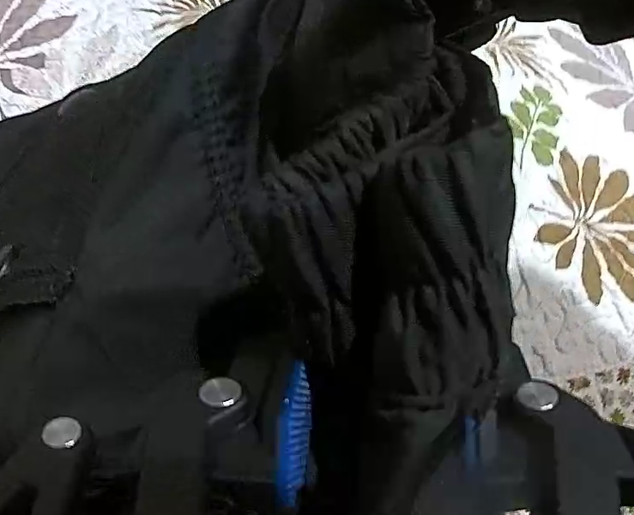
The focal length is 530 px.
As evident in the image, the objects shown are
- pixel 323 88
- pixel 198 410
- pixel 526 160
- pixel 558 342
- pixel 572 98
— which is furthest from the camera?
pixel 572 98

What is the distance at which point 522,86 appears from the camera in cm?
42.2

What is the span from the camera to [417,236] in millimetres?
92

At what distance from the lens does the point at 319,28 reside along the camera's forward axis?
113 mm

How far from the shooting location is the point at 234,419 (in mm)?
79

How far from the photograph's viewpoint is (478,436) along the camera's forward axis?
0.08 m

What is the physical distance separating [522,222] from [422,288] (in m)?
0.30

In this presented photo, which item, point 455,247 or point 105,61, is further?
point 105,61

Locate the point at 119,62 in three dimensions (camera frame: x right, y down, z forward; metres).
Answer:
(-0.148, -0.136, 0.349)

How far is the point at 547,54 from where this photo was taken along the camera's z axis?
45.5 centimetres

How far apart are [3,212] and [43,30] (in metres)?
0.22

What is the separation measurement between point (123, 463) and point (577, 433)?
0.07 m

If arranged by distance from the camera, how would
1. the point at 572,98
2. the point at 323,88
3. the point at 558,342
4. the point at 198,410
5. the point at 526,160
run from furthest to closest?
the point at 572,98 > the point at 526,160 > the point at 558,342 > the point at 323,88 > the point at 198,410

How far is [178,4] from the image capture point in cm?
38.2

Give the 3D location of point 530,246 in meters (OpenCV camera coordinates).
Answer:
(0.149, -0.005, 0.350)

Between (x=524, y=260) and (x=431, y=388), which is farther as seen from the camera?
(x=524, y=260)

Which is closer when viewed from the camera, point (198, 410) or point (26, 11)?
point (198, 410)

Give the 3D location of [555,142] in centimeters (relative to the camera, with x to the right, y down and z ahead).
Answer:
(19.7, -9.1, 39.8)

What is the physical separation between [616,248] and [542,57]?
20.8cm

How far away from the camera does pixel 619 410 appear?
0.31 meters

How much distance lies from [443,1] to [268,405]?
104 millimetres

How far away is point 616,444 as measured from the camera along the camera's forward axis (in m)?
0.07

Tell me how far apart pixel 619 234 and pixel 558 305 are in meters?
0.10
